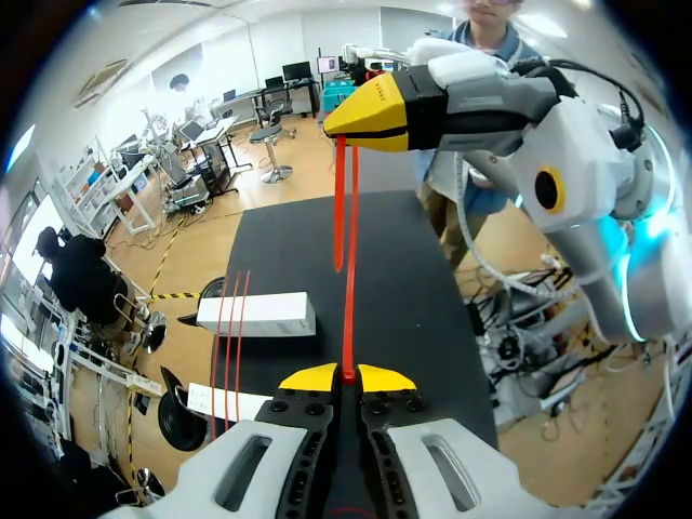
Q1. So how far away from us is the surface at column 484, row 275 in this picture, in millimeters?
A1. 1527 mm or so.

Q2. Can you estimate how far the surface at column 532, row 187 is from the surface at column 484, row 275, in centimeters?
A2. Around 168.9 cm, point to point.

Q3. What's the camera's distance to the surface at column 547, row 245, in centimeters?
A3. It's about 168.2 cm away.

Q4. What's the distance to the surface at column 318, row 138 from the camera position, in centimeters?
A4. 297.6 cm, roughly.

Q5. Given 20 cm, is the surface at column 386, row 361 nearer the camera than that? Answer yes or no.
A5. no

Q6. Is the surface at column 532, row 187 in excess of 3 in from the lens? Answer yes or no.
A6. yes

